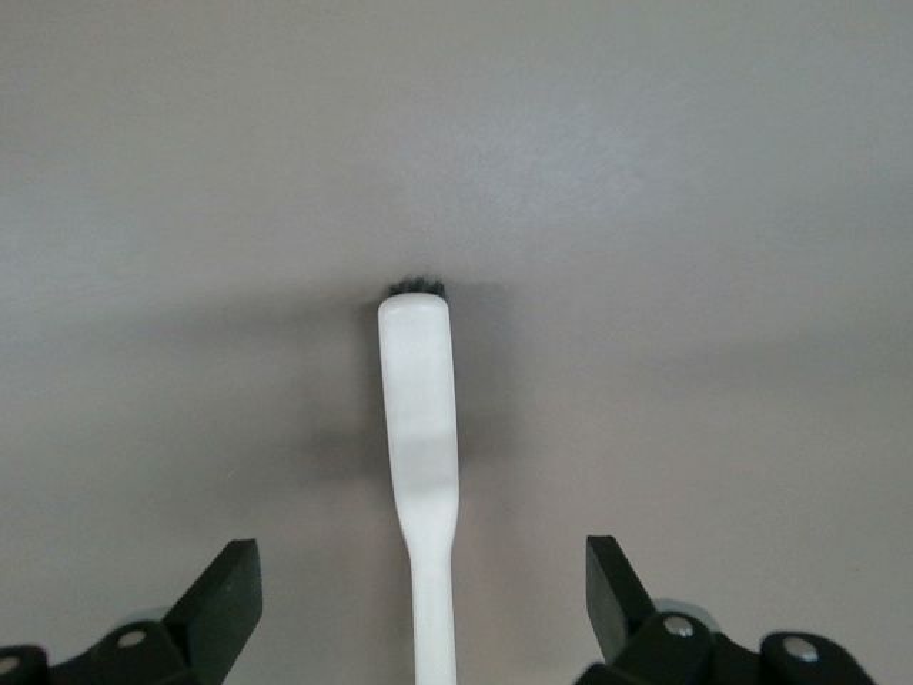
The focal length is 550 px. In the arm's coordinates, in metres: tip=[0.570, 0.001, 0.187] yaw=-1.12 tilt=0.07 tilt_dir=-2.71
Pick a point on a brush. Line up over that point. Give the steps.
Brush: at (420, 414)
Spot straight below the gripper: (438, 402)
Gap right in the picture ≈ -0.010 m
Gap up in the picture ≈ -0.006 m
Picture right, in the arm's axes = (cos(yaw), sin(yaw)) = (cos(-1.12), sin(-1.12)) = (0.436, -0.900)
Picture up, in the arm's axes = (-sin(yaw), cos(yaw)) = (0.900, 0.436)
Move = gap right · picture right + gap up · picture up = -0.010 · (0.436, -0.900) + (-0.006) · (0.900, 0.436) = (-0.010, 0.006) m
Goal = tip + move = (0.570, 0.001) + (-0.010, 0.006) = (0.560, 0.007) m
Distance to move = √((-0.010)² + 0.006²) = 0.012 m
Lined up already (within 0.02 m)? 0.012 < 0.02, so yes
